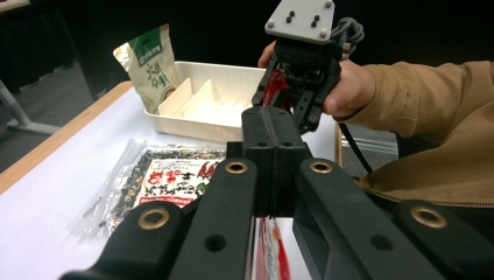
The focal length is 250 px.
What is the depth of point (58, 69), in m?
2.302
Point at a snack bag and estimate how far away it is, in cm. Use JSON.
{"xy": [145, 56], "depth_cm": 45.1}
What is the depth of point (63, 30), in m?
2.228
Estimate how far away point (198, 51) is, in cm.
115.2
